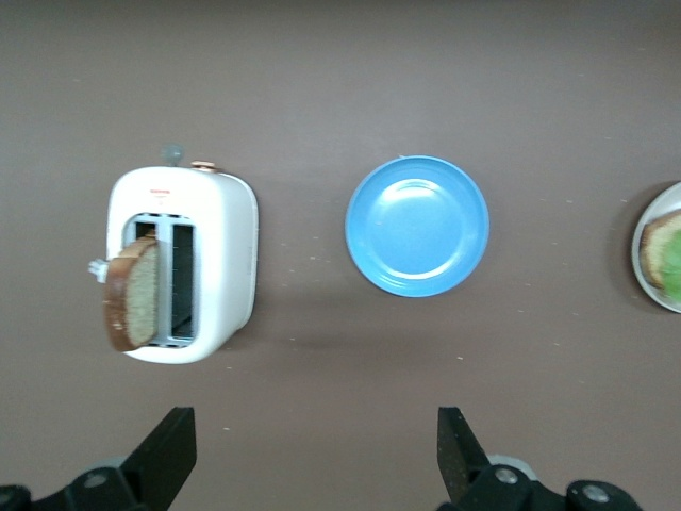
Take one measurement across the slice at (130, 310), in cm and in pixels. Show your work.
True size ≈ 10.8 cm
Endpoints: (129, 351), (132, 243)
Size in pixels = √((132 - 129)² + (351 - 243)²) = 108 px
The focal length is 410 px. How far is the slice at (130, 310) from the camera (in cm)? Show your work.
Distance = focal length · true size / size in pixels = 410 · 10.8 / 108 = 41.0 cm
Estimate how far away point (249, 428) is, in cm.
64.6
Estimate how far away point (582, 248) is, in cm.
60.3
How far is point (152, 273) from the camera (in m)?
0.446
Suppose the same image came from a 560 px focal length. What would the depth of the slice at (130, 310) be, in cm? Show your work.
Distance = focal length · true size / size in pixels = 560 · 10.8 / 108 = 56.0 cm
